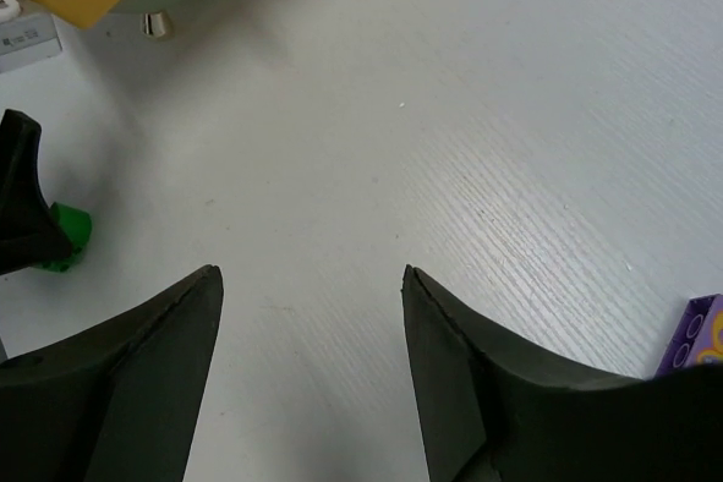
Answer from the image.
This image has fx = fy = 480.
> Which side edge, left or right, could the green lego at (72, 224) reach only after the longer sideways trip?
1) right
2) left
1
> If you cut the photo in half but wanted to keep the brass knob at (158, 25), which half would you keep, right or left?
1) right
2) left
2
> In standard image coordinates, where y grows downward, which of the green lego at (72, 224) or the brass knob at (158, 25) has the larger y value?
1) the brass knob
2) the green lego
2
